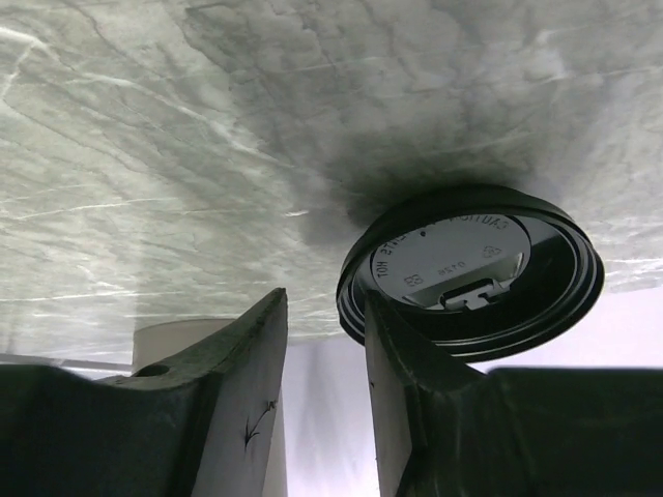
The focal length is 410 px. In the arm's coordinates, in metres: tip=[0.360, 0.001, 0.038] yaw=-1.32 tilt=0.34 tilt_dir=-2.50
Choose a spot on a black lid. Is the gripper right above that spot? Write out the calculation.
Black lid: at (471, 264)
Where the gripper would land: (317, 234)
Offset right in the picture ≈ 0.056 m
Offset up in the picture ≈ 0.003 m
Picture right, in the arm's axes = (cos(yaw), sin(yaw)) = (cos(-1.32), sin(-1.32)) = (0.248, -0.969)
Picture up, in the arm's axes = (-sin(yaw), cos(yaw)) = (0.969, 0.248)
Move = offset right × picture right + offset up × picture up = 0.056 × (0.248, -0.969) + 0.003 × (0.969, 0.248) = (0.017, -0.054) m
Goal = tip + move = (0.360, 0.001) + (0.017, -0.054) = (0.377, -0.053) m
Distance to move = √(0.017² + (-0.054)²) = 0.057 m
Lined up (within 0.02 m)? 0.057 ≥ 0.02, so no
